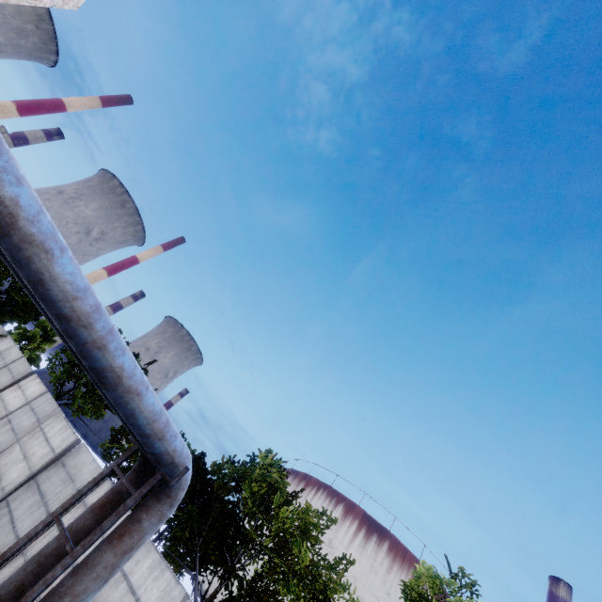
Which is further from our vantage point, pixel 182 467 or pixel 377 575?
pixel 377 575

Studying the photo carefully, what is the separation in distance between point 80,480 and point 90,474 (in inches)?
14.4

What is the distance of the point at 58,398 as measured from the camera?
20.5 meters

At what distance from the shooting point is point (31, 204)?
10.9ft

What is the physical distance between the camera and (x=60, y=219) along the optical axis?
78.1 meters

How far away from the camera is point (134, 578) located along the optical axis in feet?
28.8

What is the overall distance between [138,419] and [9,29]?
106429mm

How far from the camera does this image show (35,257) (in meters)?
3.44

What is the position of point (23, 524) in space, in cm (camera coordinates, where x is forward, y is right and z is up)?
(1071, -986, -795)

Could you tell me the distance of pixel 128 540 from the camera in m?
5.20

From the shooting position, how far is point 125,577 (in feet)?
29.1

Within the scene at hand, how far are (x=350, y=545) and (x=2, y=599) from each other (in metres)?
72.4

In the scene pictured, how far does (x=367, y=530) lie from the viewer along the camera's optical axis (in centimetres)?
6222

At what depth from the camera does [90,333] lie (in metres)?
4.02

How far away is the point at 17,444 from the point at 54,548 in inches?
491

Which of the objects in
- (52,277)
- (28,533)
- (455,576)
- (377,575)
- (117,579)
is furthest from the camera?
(377,575)

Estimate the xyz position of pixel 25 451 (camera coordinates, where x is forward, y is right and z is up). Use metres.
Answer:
(13.34, -12.19, -6.69)

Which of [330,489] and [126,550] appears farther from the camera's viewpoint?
[330,489]

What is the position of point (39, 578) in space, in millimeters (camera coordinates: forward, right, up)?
(4973, -4328, -4592)

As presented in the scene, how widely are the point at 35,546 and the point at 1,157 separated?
1319cm

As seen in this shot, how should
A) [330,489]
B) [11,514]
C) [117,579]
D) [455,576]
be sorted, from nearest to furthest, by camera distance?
[117,579] < [11,514] < [455,576] < [330,489]

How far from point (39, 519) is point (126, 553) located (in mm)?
9207

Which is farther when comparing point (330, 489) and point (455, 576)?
point (330, 489)
